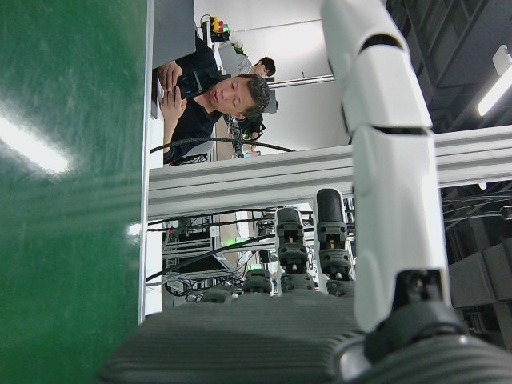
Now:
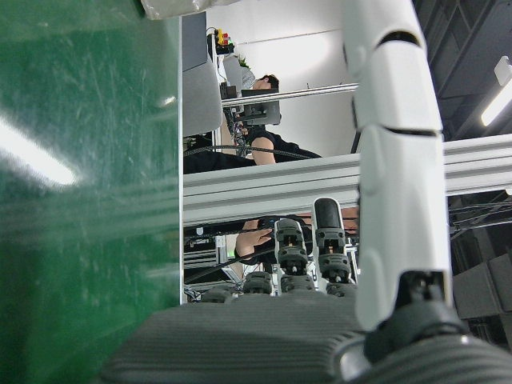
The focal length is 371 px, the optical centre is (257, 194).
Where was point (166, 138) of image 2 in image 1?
[131, 132]
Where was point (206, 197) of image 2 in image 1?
[183, 189]
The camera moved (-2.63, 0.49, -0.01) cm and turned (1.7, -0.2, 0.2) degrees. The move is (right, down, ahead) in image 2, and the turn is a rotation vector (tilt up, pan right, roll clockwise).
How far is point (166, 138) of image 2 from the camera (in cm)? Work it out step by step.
In image 1: (131, 132)
Lens distortion: small
Corrected for the turn = (131, 132) rotated by (-1.7, 0.2, -0.2) degrees = (133, 144)
Disparity in x = 133 - 166 = -33 px
Pixels from centre = 133 - 257 = -124 px
Depth = (focal length · move right - pixels from centre · move ahead) / disparity = (371 · (-2.63) - (-124) · (-0.01)) / (-33) = (-975.73 - 1.24) / (-33) = -976.97 / (-33) = 29.6 cm
